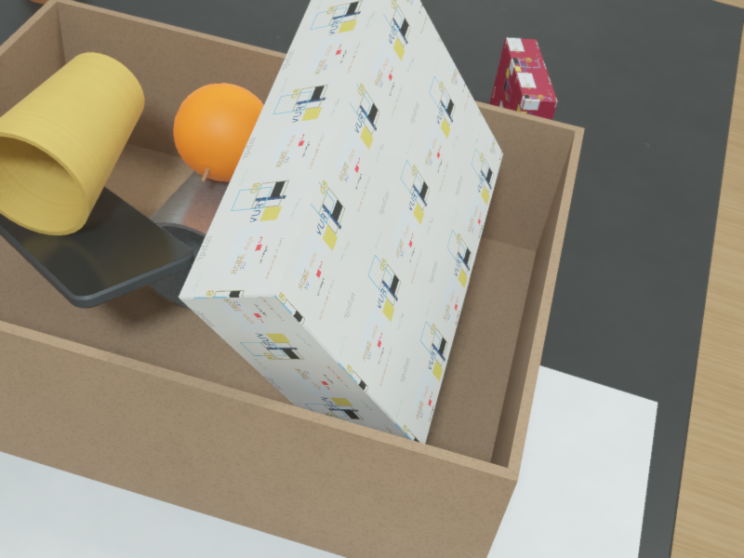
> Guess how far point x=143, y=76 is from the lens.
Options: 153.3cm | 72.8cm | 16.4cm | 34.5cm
72.8cm
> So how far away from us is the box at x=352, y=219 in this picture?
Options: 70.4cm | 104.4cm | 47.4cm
47.4cm
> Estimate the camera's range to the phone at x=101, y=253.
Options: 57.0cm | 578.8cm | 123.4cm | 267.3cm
57.0cm
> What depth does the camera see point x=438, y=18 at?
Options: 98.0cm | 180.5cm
98.0cm
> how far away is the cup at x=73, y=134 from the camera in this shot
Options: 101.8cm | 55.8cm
55.8cm
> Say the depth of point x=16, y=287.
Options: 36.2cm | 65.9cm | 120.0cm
65.9cm
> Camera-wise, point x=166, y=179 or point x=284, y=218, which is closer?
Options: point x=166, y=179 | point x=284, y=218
point x=284, y=218
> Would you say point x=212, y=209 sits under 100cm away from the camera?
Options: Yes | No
Yes
